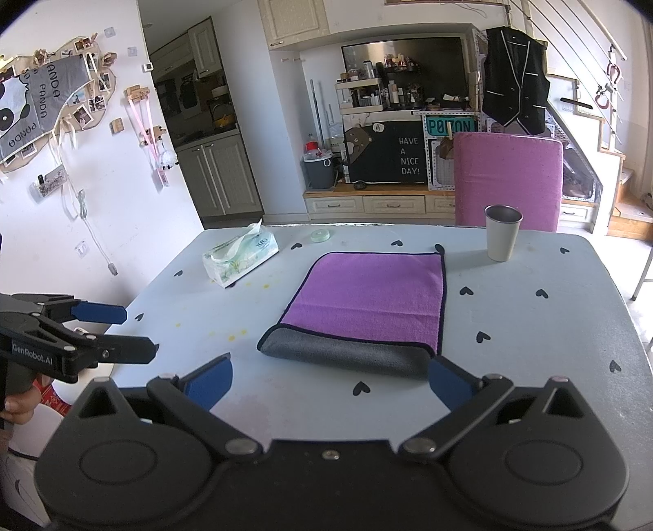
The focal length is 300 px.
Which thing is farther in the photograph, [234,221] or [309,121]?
[234,221]

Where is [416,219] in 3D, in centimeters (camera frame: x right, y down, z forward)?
(65.2, -49.6, 226.7)

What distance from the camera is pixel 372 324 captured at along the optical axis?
1.706 feet

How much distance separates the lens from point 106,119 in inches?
33.69

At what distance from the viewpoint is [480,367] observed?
0.410 m

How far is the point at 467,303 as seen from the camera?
1.702ft

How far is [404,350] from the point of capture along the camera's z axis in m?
0.450

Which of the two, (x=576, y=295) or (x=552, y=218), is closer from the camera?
(x=576, y=295)

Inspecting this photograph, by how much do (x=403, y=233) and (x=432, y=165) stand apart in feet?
5.038

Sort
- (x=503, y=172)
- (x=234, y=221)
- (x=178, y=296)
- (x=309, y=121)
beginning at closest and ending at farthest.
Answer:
1. (x=178, y=296)
2. (x=503, y=172)
3. (x=309, y=121)
4. (x=234, y=221)

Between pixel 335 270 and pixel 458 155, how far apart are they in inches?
59.53

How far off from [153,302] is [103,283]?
53.1 centimetres

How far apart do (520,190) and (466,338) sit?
5.522 ft

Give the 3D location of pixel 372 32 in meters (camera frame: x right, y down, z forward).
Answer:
(0.284, -1.810, 1.624)

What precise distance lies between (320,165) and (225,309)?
1980mm

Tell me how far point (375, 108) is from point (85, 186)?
74.54 inches

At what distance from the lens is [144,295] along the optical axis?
74.5 cm

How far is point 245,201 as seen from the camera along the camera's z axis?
8.973 feet

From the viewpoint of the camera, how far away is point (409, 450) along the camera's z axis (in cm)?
5.4

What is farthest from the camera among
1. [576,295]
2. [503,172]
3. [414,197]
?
[414,197]

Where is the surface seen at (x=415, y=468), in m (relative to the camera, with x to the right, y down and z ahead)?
(0.016, 0.036, 0.050)

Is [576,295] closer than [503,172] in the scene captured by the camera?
Yes

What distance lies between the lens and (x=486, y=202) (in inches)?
68.73
